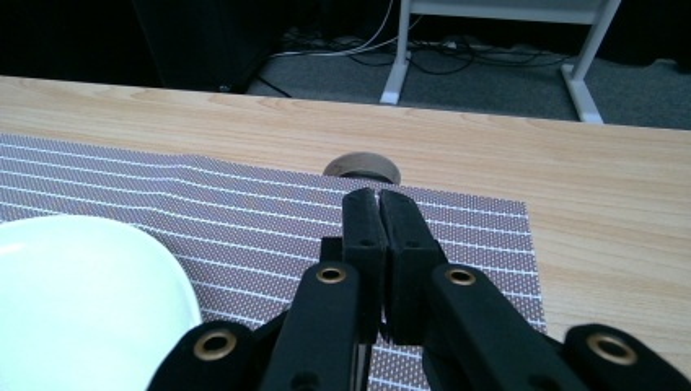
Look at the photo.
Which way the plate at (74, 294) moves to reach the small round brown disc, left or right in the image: right.
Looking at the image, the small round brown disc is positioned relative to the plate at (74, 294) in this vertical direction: up.
